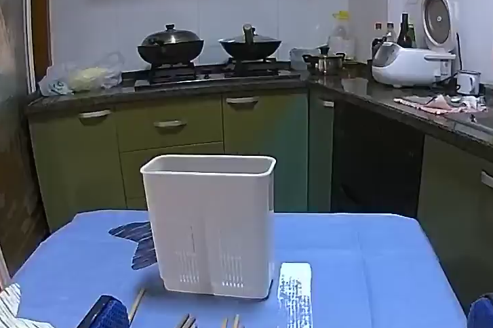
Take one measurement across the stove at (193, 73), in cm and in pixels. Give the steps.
Real size ≈ 81.6 cm
Edge pixels: (132, 78), (291, 67)
Size in pixels = √((291 - 132)² + (78 - 67)²) = 159 px
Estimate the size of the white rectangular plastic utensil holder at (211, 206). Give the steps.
Real size ≈ 16.5 cm
Edge pixels: (207, 155), (207, 293)
Size in pixels = 293 - 155 = 138 px
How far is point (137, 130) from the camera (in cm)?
170.3
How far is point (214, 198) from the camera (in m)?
0.434
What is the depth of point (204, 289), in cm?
48.5
